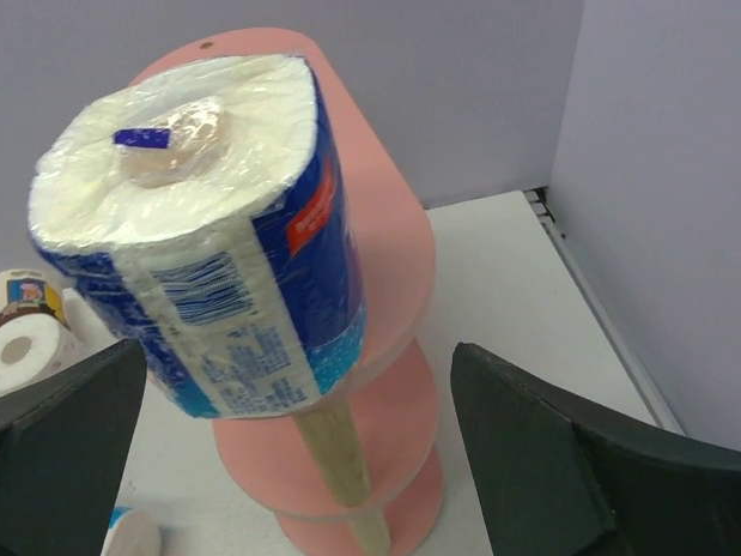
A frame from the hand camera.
- I want to know how far the roll at (x=188, y=218) is from the camera. Answer in a sentence.
- The roll at (x=188, y=218) appears at a camera distance of 5.5 inches.
- How far is the roll at (x=188, y=218) displaced sideways from the gripper fingers? Answer in a sentence.
- The TCP must translate sideways to align with the roll at (x=188, y=218), by 1.1 inches to the left.
